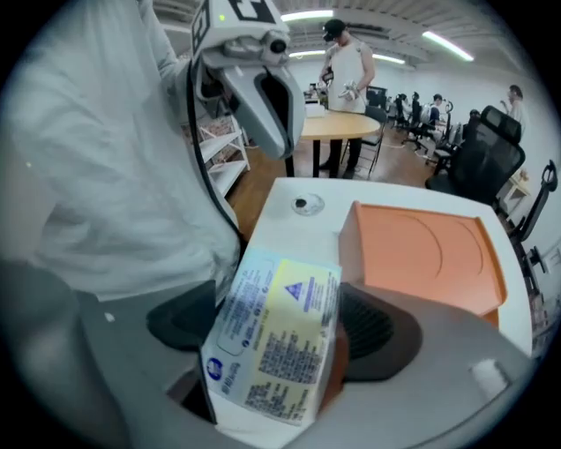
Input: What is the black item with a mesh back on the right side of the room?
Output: It is an office chair.
Input: Estimate how far from the lens the tissue pack at x=274, y=338 is. Reply in plain English.
Output: Maybe 75 millimetres.
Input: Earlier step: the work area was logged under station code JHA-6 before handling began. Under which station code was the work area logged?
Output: The work area was logged under station code JHA-6.
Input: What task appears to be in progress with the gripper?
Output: Handling a printed pack with the gripper.
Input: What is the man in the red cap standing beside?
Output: His cap is black; he is beside a table.
Input: The spot at pixel x=313, y=218 is how far from the camera? Reply in plain English.
Output: About 230 millimetres.
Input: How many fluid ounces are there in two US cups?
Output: 16 US fluid ounces.
